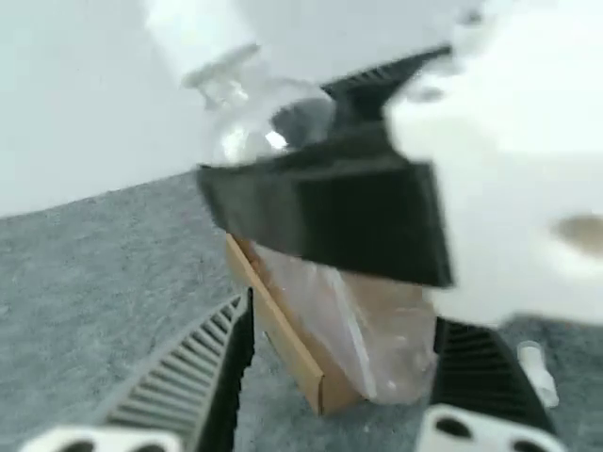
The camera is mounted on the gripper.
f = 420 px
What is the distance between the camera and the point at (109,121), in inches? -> 16.0 inches
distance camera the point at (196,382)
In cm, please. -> 8.8 centimeters
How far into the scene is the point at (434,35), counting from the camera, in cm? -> 49.7 centimeters
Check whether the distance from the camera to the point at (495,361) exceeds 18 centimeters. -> No
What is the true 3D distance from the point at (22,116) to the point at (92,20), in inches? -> 4.2 inches
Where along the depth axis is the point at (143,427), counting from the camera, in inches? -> 3.0 inches
